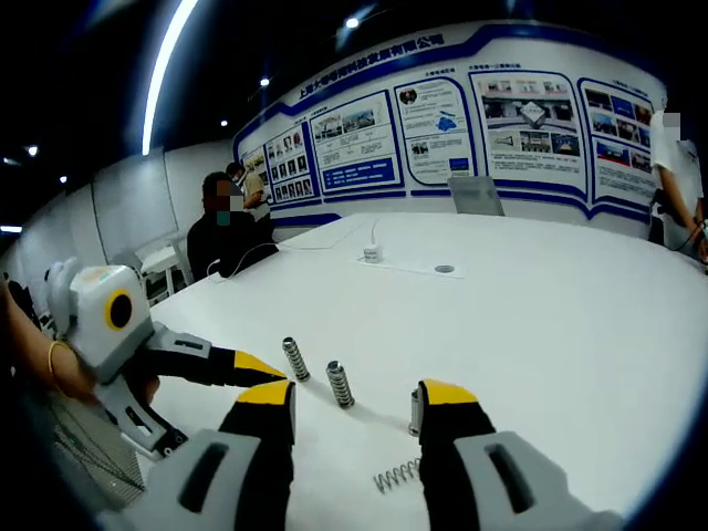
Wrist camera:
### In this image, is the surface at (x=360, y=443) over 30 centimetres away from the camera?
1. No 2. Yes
1

